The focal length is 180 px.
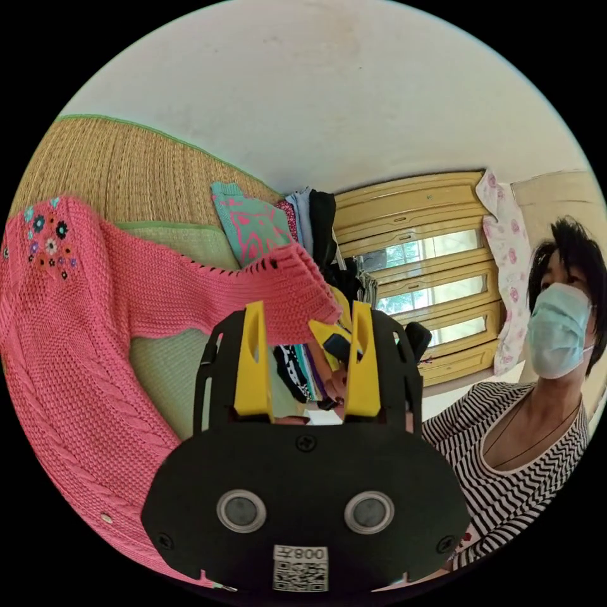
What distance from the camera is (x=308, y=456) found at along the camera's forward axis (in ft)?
0.14

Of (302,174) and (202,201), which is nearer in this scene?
(202,201)

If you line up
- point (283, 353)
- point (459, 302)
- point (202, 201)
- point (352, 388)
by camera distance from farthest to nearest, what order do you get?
point (459, 302), point (283, 353), point (202, 201), point (352, 388)

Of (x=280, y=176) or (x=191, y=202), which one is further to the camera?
(x=280, y=176)

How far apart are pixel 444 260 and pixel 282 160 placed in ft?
4.05

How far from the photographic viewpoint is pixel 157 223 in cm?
24.5

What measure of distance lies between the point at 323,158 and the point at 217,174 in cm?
46.8

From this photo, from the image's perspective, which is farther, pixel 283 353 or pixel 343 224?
pixel 343 224

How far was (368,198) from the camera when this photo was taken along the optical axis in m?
0.95

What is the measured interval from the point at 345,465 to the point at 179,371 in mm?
318

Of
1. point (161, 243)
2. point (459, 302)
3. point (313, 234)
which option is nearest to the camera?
point (161, 243)

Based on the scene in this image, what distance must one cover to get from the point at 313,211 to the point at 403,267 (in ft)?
2.51

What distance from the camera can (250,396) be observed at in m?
0.07

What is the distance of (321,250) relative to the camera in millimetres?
836

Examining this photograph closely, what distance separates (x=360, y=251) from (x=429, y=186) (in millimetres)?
701

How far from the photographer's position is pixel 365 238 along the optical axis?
1051mm

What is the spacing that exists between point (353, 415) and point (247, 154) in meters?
0.76

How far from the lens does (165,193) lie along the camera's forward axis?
0.842ft

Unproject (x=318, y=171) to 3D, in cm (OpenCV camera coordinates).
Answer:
(6.4, -68.3, 71.8)

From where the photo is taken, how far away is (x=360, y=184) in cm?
94.0

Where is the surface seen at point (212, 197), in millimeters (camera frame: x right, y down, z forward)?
(-264, -317, 398)

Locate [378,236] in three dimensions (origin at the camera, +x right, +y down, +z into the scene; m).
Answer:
(0.464, -0.477, 1.029)

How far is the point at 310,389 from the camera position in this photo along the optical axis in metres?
0.60
